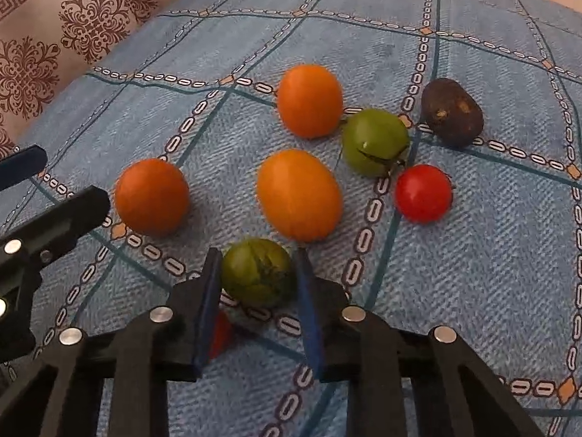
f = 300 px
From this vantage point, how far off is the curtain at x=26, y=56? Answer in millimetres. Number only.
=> 320
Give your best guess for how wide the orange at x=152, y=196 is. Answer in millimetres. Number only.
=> 39
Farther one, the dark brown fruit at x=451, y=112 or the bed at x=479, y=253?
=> dark brown fruit
